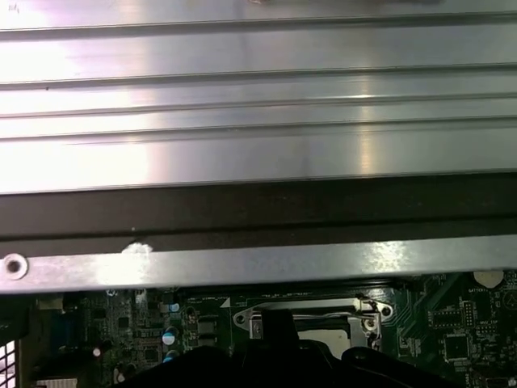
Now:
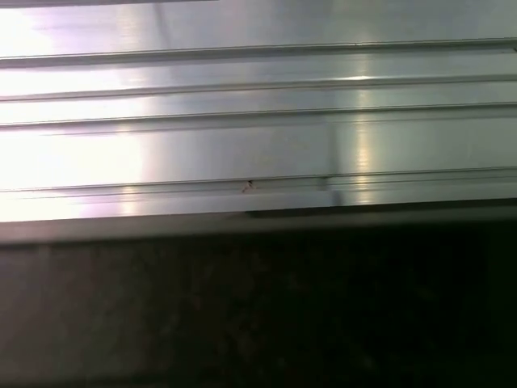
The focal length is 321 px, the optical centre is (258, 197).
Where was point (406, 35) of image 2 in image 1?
[438, 61]
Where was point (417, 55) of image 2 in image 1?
[446, 77]
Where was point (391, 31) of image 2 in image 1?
[425, 57]
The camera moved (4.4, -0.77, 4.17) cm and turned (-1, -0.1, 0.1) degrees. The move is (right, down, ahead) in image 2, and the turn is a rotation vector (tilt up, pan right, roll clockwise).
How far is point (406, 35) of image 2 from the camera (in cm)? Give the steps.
Match in image 1: (438, 61)
Lens distortion: small
With the camera's turn undone = (438, 61) rotated by (1, 0.1, -0.1) degrees = (440, 54)
Parallax in x = 440 - 406 = 34 px
Pixels from centre = 440 - 258 = 182 px
Depth = (focal length * move right - pixels from centre * move ahead) / parallax = (321 * 4.4 - 182 * 4.17) / 34 = (1412.4 - 758.94) / 34 = 653.46 / 34 = 19.2 cm
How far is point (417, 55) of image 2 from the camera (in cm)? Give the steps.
Match in image 1: (446, 77)
Lens distortion: small
With the camera's turn undone = (446, 77) rotated by (1, 0.1, -0.1) degrees = (448, 70)
Parallax in x = 448 - 417 = 31 px
Pixels from centre = 448 - 258 = 190 px
Depth = (focal length * move right - pixels from centre * move ahead) / parallax = (321 * 4.4 - 190 * 4.17) / 31 = (1412.4 - 792.3) / 31 = 620.1 / 31 = 20.0 cm
